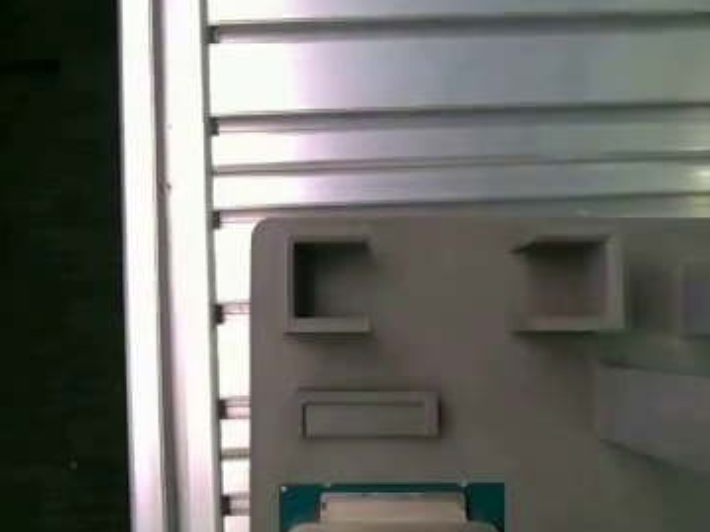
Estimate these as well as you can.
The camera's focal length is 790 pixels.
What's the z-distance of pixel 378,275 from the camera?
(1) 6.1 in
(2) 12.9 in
2

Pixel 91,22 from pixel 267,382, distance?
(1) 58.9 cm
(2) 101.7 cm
2

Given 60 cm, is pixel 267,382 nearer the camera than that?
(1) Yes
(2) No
1

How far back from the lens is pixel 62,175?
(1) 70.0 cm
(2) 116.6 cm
2

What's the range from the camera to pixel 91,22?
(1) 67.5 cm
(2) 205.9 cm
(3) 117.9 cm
3

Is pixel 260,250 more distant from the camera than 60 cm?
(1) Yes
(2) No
2

